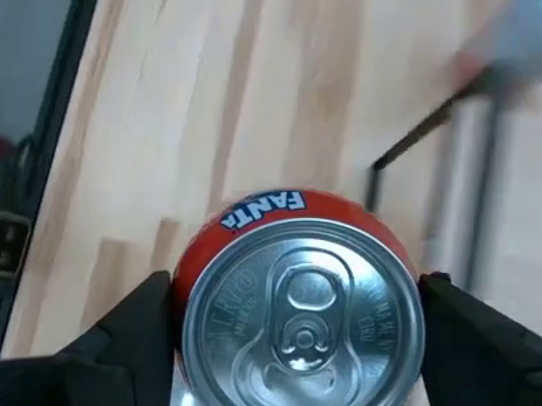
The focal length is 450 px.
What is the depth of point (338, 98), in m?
0.378
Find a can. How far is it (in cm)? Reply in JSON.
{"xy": [298, 305], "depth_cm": 9.5}
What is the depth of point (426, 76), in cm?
38.3
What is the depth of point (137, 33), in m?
0.379
